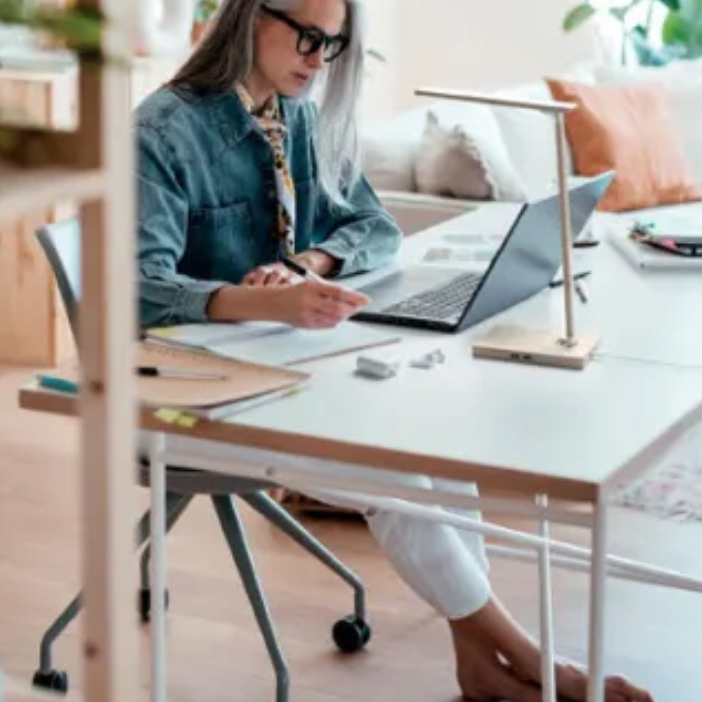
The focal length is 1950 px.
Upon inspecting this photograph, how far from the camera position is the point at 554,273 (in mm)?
2995

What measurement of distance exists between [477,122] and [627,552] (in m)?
1.37

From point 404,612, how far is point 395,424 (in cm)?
137

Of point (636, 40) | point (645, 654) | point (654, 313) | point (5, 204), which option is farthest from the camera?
point (636, 40)

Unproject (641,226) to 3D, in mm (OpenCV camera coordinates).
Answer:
(499, -214, 3368)

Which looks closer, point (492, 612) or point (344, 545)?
point (492, 612)

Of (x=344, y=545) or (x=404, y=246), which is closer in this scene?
(x=404, y=246)

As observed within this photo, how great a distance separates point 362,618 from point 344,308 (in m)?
0.93

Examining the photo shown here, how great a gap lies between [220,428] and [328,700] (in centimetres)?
105

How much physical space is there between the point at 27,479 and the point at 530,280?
1.70 meters

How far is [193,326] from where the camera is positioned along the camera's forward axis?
8.65ft

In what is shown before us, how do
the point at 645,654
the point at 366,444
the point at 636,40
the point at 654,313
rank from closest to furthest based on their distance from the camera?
1. the point at 366,444
2. the point at 654,313
3. the point at 645,654
4. the point at 636,40

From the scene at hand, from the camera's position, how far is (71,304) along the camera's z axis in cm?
255

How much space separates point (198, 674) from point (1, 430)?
4.73 feet

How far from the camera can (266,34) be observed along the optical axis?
2955 mm

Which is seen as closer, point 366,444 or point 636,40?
point 366,444

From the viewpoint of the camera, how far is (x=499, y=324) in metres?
2.72

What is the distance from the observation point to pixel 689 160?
533 centimetres

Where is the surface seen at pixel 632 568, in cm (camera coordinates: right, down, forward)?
(44, 34, 309)

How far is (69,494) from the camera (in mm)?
4132

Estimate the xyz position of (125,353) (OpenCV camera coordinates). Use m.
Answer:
(-0.15, 0.00, 1.32)

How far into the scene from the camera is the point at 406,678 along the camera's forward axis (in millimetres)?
3248

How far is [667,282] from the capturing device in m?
3.08
